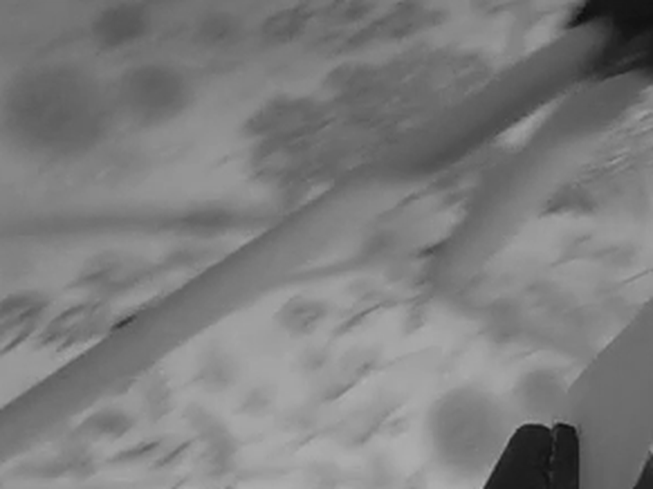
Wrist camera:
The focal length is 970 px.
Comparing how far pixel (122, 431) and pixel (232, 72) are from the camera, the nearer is pixel (122, 431).
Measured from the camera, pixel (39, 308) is 403 millimetres away.
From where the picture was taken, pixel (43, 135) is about 433 millimetres away.
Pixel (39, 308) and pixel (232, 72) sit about 137 millimetres from each other.
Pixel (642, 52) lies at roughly 231 millimetres from the camera.
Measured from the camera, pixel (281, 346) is 420 millimetres away.
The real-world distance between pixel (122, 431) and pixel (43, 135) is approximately 127 millimetres.
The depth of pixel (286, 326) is 424 millimetres.
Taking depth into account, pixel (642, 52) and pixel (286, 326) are 229 millimetres apart.
